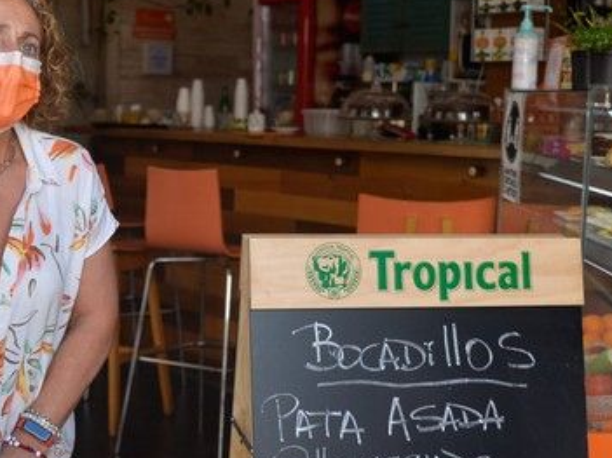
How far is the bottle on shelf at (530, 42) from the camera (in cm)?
377.1
